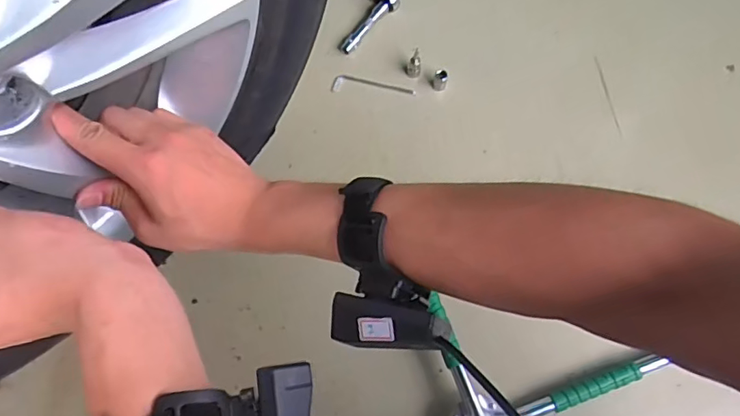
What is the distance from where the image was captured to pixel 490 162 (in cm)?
66.4

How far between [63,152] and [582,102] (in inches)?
22.86

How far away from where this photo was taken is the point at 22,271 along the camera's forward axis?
9.69 inches

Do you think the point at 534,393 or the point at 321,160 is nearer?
the point at 534,393

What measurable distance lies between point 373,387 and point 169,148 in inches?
13.73

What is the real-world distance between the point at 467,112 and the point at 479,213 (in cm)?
41.8

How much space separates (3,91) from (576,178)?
23.41 inches

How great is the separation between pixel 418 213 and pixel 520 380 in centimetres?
34.7

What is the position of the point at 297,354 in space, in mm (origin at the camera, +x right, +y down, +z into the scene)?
(-77, 155, 565)

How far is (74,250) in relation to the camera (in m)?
0.26

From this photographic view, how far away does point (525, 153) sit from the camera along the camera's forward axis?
661mm

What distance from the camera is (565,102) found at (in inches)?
26.18

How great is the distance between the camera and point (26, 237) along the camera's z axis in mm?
251

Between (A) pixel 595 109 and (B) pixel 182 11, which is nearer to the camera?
(B) pixel 182 11

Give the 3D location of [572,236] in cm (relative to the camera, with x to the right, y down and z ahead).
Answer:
(9.8, 1.4, 26.0)

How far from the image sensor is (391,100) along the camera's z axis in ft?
2.27

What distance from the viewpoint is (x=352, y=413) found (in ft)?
1.84

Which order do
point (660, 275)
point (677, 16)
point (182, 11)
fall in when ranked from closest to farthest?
1. point (660, 275)
2. point (182, 11)
3. point (677, 16)

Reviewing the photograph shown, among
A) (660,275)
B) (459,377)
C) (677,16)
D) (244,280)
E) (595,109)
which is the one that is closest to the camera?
(660,275)

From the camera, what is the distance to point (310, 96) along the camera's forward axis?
2.222 feet

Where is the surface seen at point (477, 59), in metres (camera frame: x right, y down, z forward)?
(0.141, -0.195, 0.696)

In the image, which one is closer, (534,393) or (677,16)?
(534,393)

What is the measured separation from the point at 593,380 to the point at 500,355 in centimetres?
9.2
